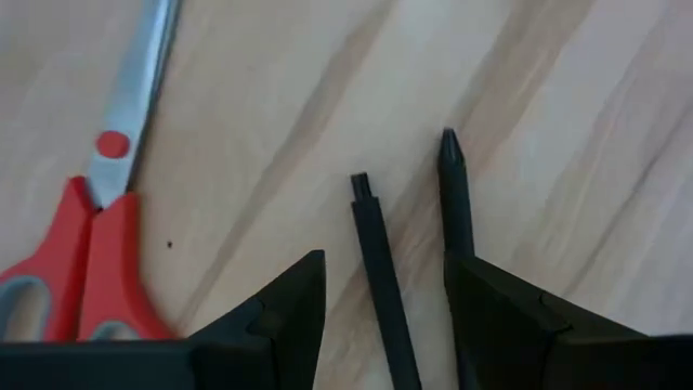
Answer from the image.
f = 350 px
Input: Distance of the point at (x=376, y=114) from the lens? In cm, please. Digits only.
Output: 12
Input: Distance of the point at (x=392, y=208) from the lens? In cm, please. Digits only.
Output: 12
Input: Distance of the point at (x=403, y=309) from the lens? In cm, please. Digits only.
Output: 12
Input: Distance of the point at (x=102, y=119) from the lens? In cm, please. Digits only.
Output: 13
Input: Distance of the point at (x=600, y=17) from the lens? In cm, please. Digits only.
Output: 12
